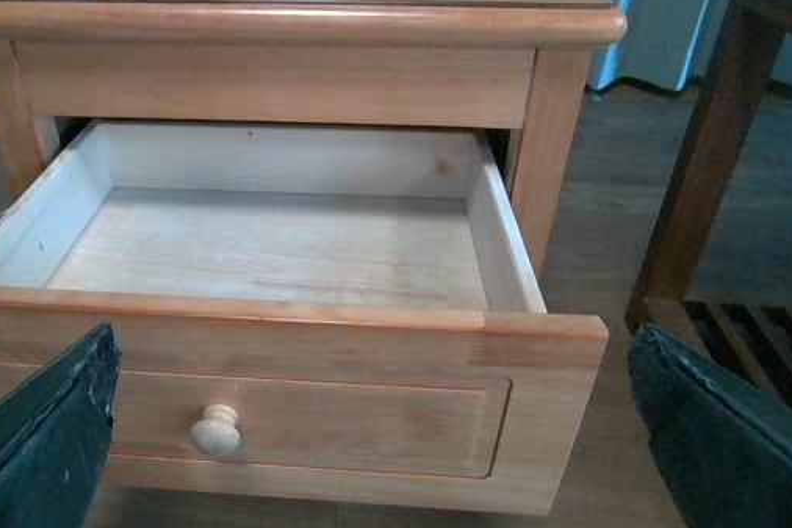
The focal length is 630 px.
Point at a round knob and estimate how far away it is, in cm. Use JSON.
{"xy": [218, 431], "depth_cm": 31.4}
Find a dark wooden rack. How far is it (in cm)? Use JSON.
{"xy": [708, 157], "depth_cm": 70.2}
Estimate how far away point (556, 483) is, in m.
0.339
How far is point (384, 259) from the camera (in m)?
0.505
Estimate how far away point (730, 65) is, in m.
0.647
